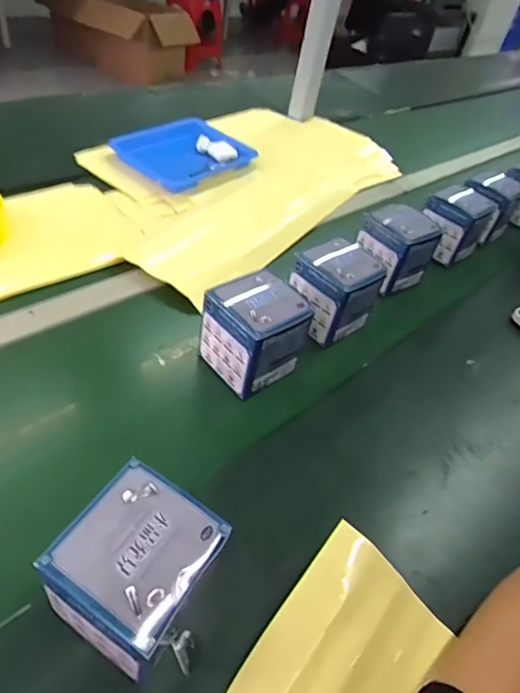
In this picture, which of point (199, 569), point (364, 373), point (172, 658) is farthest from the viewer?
point (364, 373)

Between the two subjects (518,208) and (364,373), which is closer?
(364,373)

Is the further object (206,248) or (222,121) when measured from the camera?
(222,121)

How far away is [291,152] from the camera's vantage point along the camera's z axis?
1008 millimetres

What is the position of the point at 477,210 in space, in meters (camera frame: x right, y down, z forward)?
(0.327, -0.206, 0.694)

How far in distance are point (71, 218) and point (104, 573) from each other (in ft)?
1.904

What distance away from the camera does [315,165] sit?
3.258ft

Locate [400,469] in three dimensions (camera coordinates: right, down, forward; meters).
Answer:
(0.137, 0.119, 0.458)

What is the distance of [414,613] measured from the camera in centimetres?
35.0

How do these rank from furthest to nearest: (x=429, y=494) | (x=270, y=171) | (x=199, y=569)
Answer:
1. (x=270, y=171)
2. (x=429, y=494)
3. (x=199, y=569)

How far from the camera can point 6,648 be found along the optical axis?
12.19 inches

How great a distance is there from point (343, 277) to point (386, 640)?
12.96 inches

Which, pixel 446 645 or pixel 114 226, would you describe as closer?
pixel 446 645

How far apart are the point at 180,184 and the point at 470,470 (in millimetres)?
591

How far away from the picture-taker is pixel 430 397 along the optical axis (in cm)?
51.6

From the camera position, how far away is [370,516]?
45.9 centimetres

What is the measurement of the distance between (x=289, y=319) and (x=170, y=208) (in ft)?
1.201

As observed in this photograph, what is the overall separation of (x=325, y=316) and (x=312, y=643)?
1.039 ft

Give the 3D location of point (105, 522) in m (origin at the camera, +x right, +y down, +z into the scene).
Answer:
(-0.091, 0.103, 0.276)

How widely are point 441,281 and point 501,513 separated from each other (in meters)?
0.382

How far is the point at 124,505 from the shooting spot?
28.5 centimetres

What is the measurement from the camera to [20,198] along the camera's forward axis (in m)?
0.690

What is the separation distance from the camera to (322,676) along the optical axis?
31.1 centimetres
